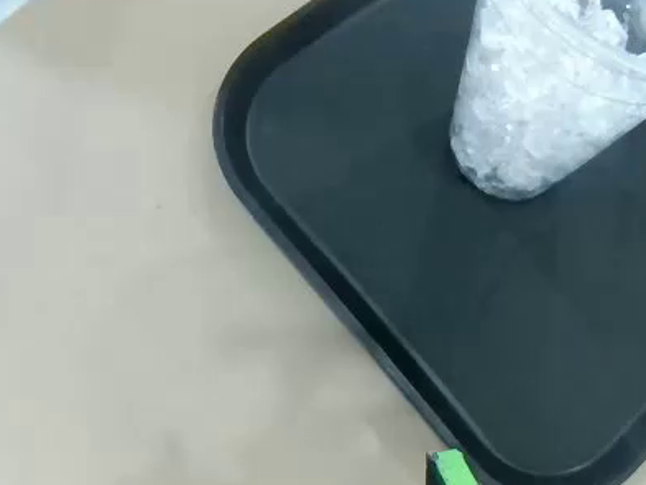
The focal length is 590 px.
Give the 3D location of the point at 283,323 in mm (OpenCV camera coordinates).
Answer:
(-18, 36, 267)

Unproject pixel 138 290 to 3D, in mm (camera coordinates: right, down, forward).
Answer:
(-87, 22, 270)

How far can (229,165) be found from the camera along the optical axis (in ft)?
0.91

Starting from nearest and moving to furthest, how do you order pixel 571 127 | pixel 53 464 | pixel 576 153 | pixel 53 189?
pixel 571 127
pixel 576 153
pixel 53 464
pixel 53 189

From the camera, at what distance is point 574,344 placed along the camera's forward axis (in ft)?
0.87

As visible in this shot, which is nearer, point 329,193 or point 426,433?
point 426,433

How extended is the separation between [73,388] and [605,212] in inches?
10.93

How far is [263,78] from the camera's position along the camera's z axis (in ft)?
0.96

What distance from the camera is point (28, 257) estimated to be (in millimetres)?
273

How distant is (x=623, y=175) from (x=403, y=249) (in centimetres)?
12.8

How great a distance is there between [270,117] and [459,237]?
10.8 cm

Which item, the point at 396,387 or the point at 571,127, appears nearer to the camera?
the point at 571,127

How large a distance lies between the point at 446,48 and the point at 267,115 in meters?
0.10

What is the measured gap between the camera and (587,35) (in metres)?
0.13

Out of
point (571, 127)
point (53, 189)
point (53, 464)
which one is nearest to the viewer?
point (571, 127)

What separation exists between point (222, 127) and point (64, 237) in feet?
0.31

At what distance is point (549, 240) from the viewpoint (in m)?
0.28

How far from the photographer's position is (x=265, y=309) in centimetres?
26.9

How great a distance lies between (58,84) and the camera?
296 millimetres

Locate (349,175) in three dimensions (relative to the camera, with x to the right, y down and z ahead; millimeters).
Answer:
(13, -32, 282)

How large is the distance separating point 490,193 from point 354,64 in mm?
94

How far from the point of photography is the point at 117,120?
0.29 m
